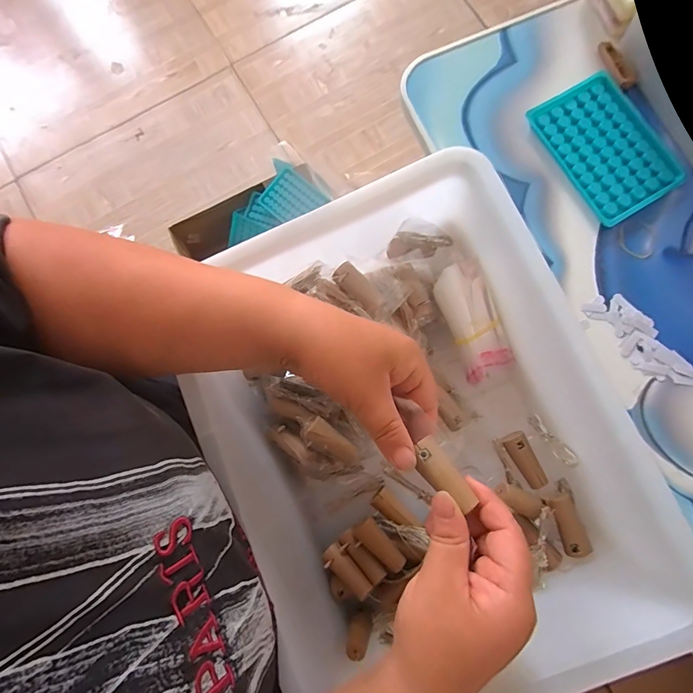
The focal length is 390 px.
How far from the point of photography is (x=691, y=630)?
0.233 metres

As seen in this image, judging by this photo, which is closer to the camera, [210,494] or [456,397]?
[210,494]

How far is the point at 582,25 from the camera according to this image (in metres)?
0.393

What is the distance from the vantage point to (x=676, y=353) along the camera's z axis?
332 mm

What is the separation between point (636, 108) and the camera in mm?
374

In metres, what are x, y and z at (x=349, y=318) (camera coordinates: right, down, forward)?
(0.002, -0.017, 0.247)

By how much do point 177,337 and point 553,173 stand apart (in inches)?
14.00

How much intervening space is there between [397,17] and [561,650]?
128.5cm

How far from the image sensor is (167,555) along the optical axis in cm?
19.6

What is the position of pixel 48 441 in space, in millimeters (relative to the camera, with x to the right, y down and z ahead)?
(-137, 44, 182)

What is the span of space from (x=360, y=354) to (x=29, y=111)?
1268 millimetres

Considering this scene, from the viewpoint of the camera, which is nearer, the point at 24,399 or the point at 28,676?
the point at 28,676

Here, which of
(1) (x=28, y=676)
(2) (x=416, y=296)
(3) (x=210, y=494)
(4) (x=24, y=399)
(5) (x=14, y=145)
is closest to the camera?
(1) (x=28, y=676)

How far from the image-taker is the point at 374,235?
13.41 inches

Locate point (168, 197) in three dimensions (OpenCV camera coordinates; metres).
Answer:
(-0.434, -0.362, 0.967)

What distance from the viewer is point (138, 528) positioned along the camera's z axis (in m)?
0.190

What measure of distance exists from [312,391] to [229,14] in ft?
3.853

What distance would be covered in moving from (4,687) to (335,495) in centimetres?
26.2

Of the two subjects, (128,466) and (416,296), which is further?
(416,296)

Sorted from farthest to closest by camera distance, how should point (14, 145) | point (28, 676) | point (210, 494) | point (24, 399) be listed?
point (14, 145) → point (210, 494) → point (24, 399) → point (28, 676)

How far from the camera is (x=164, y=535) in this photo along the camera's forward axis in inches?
7.83

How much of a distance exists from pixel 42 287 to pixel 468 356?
0.319 meters

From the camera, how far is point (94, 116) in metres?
0.986
